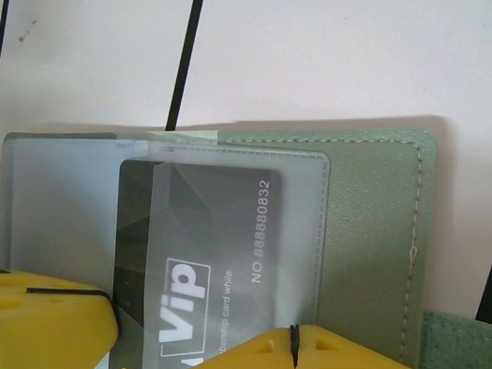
Straight-line range from the fingertips to the card near (195, 256): 1.5 inches.
The along-axis distance from the fingertips to the grey-green cover near (373, 228) works out to 0.3 inches.
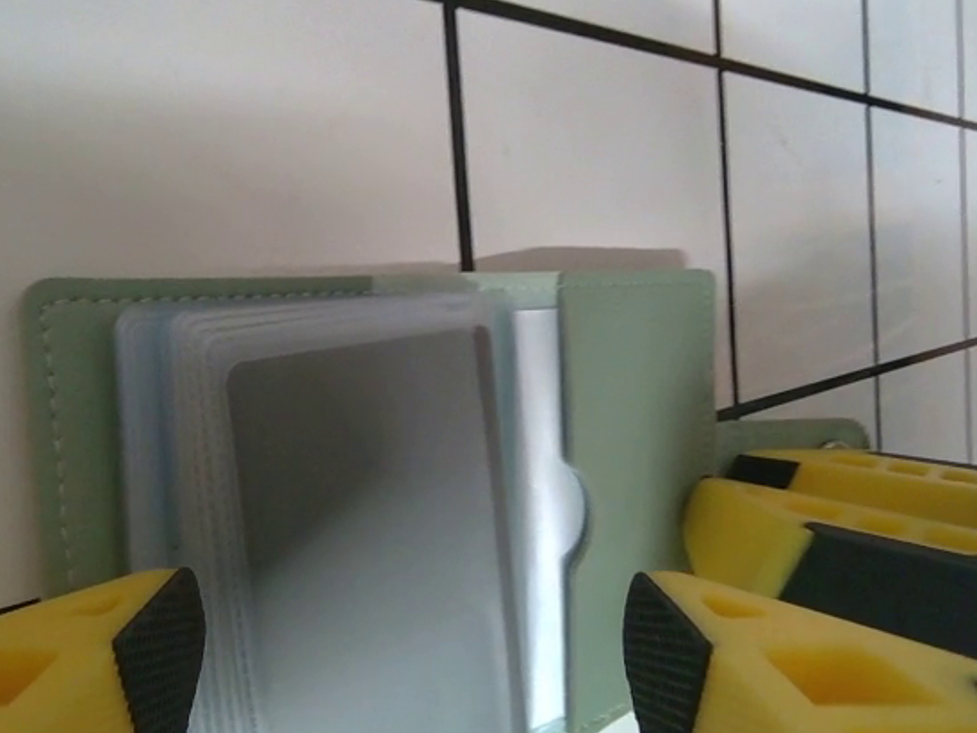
Straight-line range from the fingertips to the grey card near (362, 523): 1.1 inches.
